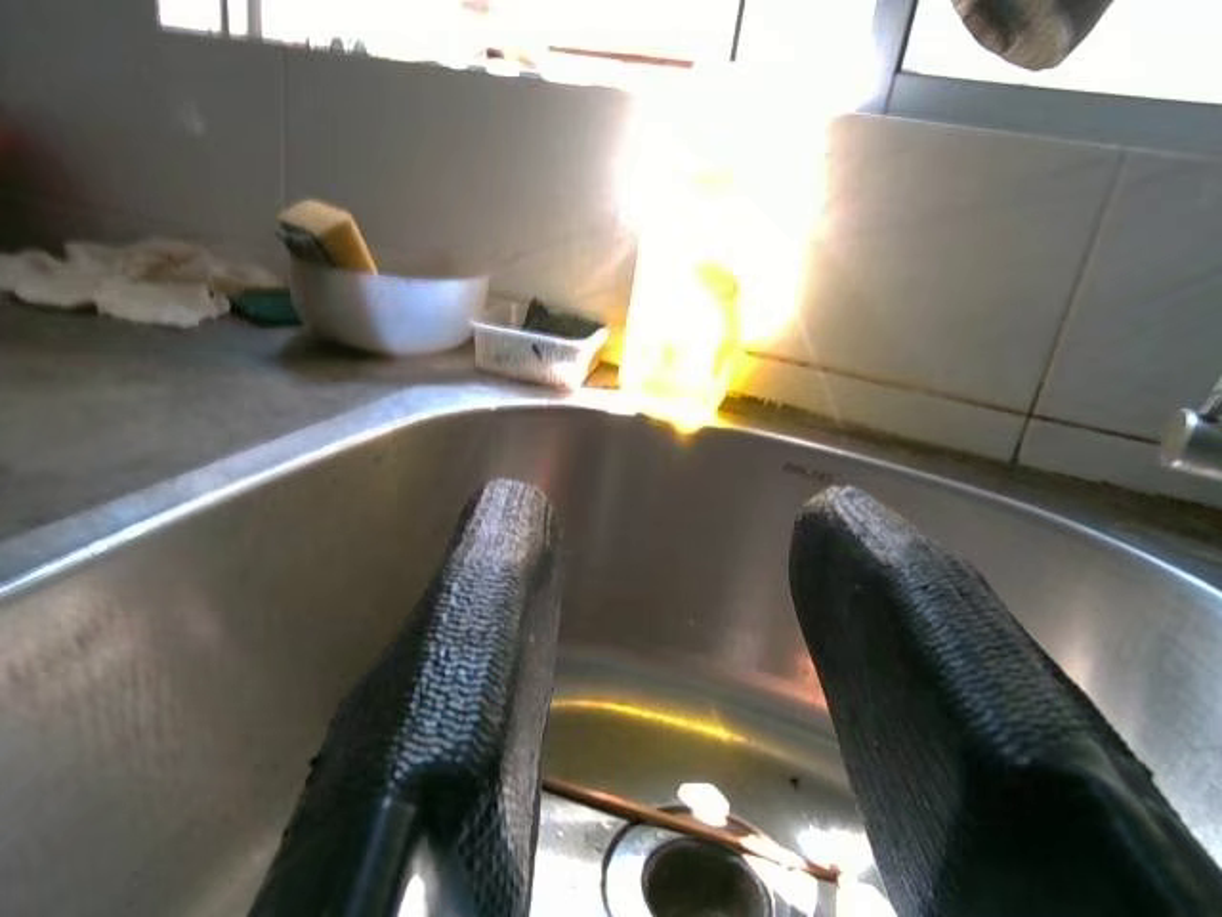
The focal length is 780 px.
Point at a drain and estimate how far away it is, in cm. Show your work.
Position in the image: (694, 877)
Edges: (642, 877), (757, 877)
Apparent size = 757 - 642 = 115 px
True size: about 5.9 cm
Depth = focal length * true size / apparent size = 780 * 5.9 / 115 = 40.0 cm
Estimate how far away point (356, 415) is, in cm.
38.9
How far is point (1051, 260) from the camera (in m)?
0.435
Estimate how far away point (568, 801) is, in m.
0.429
